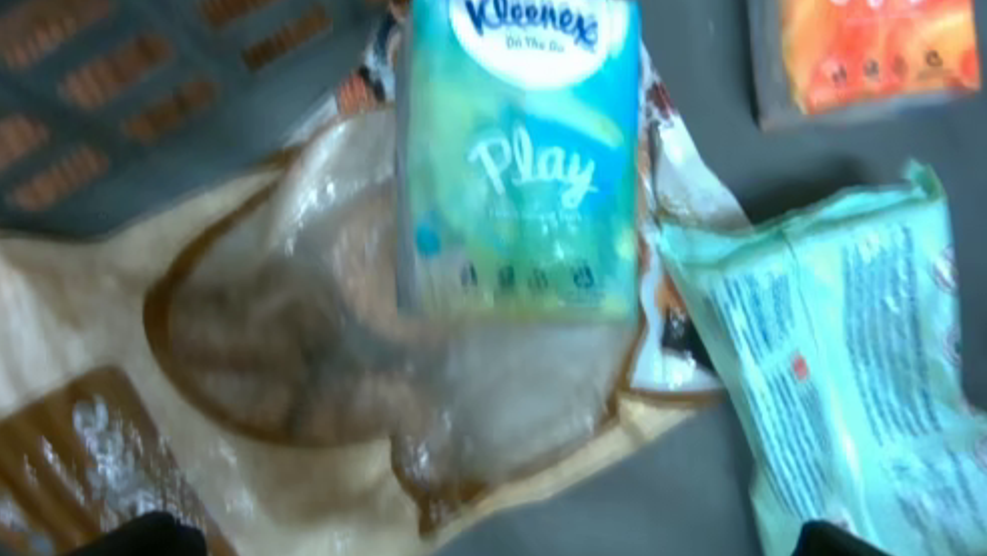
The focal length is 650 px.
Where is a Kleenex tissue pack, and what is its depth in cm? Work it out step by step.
Position in the image: (522, 75)
Edge pixels: (399, 143), (636, 146)
Size in pixels = √((636 − 399)² + (146 − 143)²) = 237 px
Real size ≈ 5.2 cm
Distance = focal length × real size ÷ size in pixels = 650 × 5.2 ÷ 237 = 14.3 cm
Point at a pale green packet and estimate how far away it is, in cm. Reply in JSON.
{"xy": [821, 294], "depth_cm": 16.8}
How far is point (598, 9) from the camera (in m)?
0.14
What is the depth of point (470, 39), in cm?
13.3
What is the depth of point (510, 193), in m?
0.14
